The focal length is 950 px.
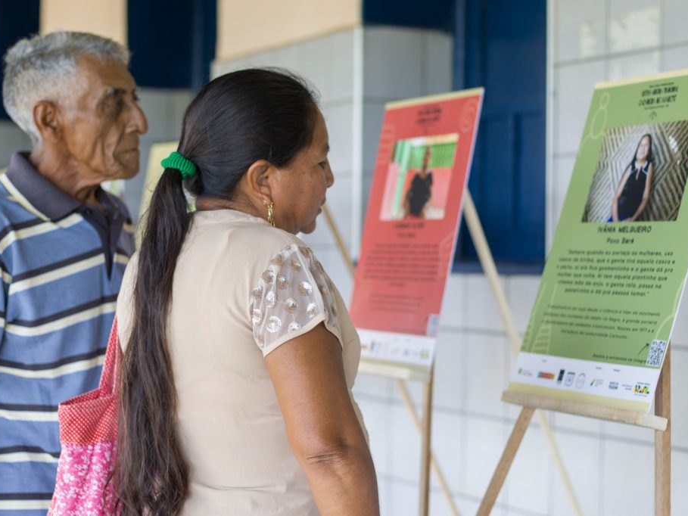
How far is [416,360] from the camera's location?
2600mm

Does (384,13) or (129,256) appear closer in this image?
(129,256)

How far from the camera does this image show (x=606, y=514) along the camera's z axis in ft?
9.67

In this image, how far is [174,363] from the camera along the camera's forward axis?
135 centimetres

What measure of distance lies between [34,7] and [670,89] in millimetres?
5270

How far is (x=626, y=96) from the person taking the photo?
2167 mm

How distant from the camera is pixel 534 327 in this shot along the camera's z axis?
2.16 m

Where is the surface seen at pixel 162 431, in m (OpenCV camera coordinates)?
(-0.26, 0.25, 1.36)

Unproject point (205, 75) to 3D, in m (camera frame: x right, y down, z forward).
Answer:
(-0.74, -0.97, 5.04)

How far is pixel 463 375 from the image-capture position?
3423 millimetres

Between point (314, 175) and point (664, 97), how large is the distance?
1007 millimetres

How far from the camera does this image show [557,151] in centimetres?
303

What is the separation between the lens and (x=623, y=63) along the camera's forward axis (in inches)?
113

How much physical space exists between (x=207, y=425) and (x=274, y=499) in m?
0.14

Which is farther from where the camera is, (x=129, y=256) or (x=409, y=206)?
(x=409, y=206)

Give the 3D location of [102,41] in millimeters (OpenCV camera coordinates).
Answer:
(-547, -490, 2143)

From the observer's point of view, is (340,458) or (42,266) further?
(42,266)

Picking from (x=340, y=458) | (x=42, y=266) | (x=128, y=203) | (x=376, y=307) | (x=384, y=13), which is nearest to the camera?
(x=340, y=458)

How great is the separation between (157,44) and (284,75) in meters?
3.98

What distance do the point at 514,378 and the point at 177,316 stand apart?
3.39ft

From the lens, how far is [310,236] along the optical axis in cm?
403

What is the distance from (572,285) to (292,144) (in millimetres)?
967

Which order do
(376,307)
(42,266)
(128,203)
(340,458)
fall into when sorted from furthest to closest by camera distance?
(128,203), (376,307), (42,266), (340,458)
